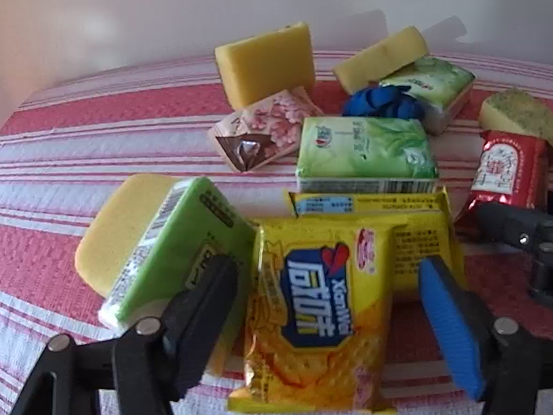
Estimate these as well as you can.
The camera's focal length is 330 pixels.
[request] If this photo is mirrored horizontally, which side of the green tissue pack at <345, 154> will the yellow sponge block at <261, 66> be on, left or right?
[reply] right
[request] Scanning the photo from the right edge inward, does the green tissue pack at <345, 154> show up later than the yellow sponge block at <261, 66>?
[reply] no
